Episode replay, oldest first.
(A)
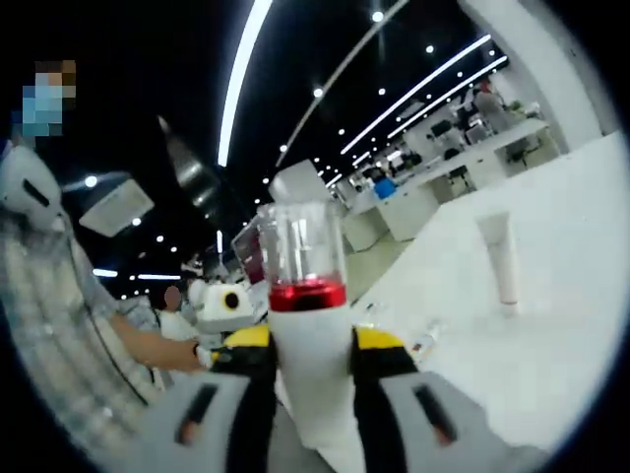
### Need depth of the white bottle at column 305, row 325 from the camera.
I'd say 0.3 feet.

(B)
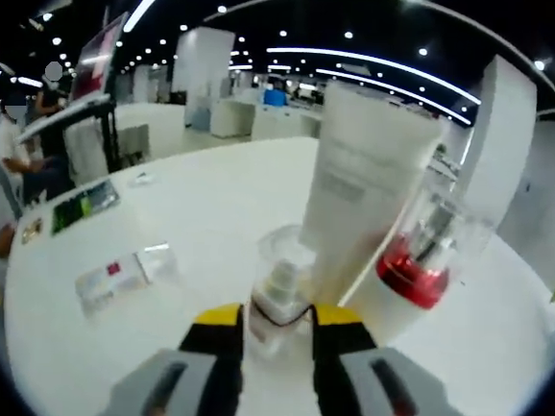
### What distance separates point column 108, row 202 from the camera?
Somewhere near 0.9 feet.

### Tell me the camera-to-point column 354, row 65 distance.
That's 13.9 feet.

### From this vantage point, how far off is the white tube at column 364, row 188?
0.3 feet or so.

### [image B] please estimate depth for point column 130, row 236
0.7 feet from the camera.

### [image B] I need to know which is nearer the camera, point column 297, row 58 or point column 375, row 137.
It looks like point column 375, row 137 is nearer.

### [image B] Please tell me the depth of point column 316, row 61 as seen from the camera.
14.6 feet or so.

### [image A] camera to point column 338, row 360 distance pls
The depth is 0.3 feet.

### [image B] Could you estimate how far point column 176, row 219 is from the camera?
I'd estimate 0.9 feet.

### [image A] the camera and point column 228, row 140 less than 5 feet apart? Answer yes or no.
no

